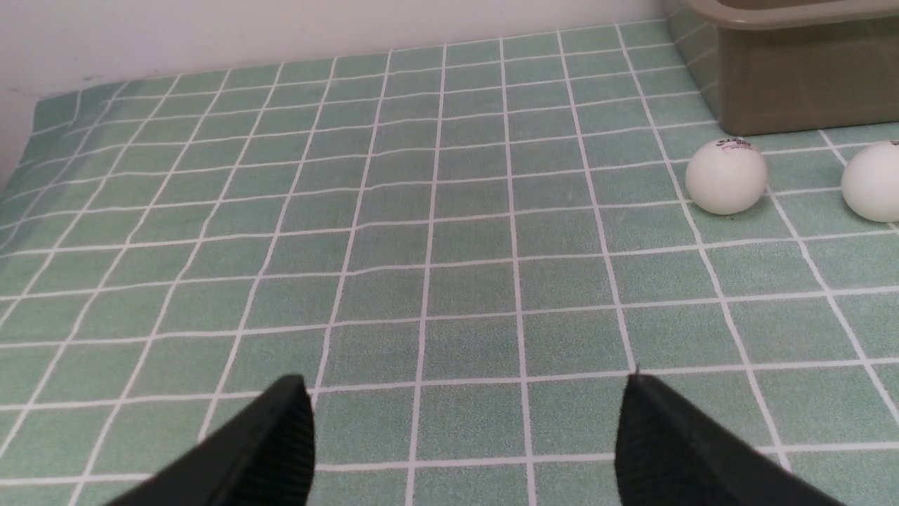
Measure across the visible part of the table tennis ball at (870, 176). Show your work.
True span ≈ 3.7 cm
Endpoints: (870, 145), (870, 219)
Span in the image = 219 - 145 = 74 px
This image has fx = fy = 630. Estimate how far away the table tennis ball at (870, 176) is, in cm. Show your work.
Depth = focal length * true span / span in the image = 630 * 3.7 / 74 = 31.5 cm
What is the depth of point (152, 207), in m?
0.425
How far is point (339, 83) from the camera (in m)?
0.525
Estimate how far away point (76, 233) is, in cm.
41.4
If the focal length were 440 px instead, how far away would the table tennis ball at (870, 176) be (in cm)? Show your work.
Depth = focal length * true span / span in the image = 440 * 3.7 / 74 = 22.0 cm
